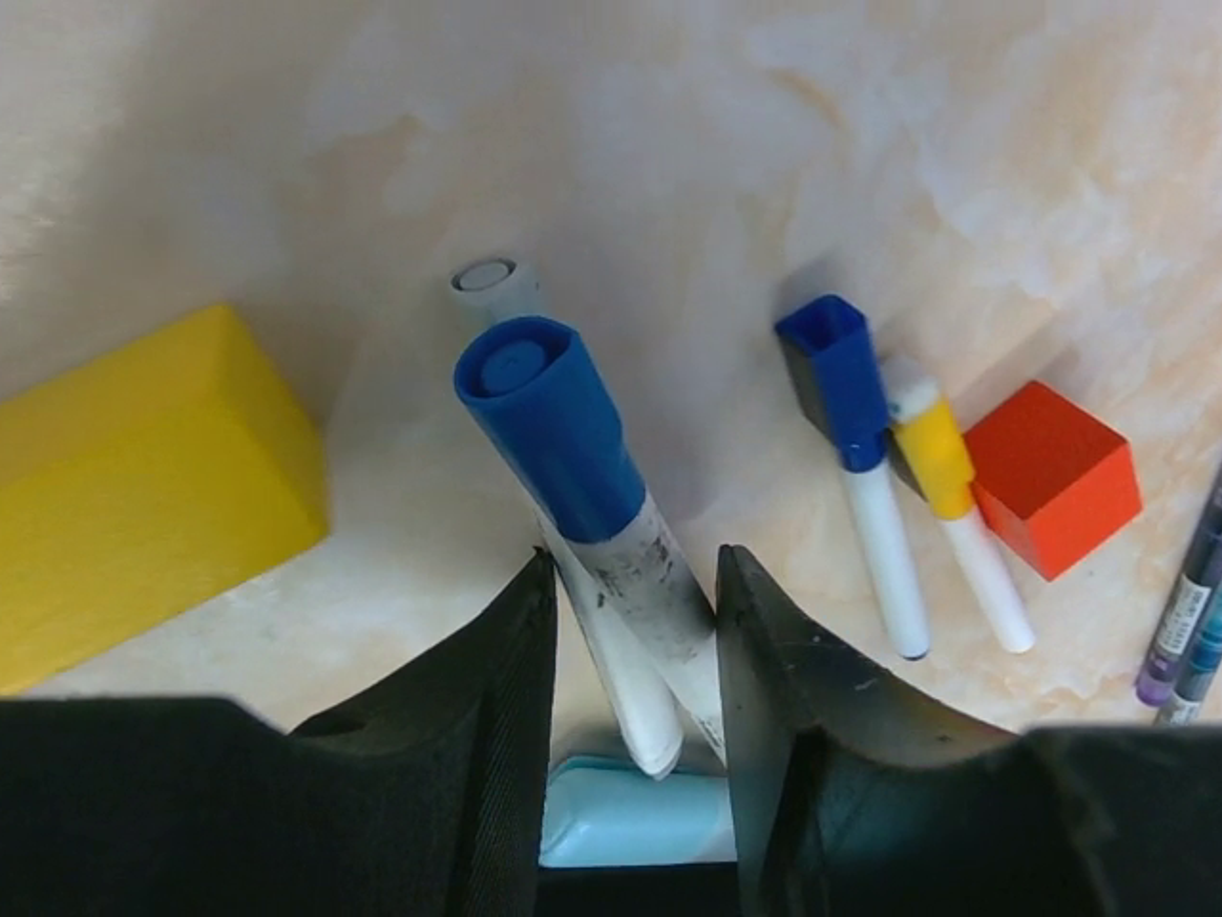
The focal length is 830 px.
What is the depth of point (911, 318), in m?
0.152
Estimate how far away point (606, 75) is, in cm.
10.9
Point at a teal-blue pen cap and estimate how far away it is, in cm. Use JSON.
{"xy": [833, 367], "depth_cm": 13.4}
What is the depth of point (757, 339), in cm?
14.1
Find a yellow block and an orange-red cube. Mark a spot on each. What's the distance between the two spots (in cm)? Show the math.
Yellow block: at (35, 533), depth ≈ 8.9 cm
Orange-red cube: at (1058, 488), depth ≈ 15.7 cm
Offset across the image ≈ 14.5 cm
Depth offset = 15.7 - 8.9 = 6.8 cm
Total distance = √(offset across the image² + depth offset²) = √(14.5² + 6.8²) = 16.0 cm
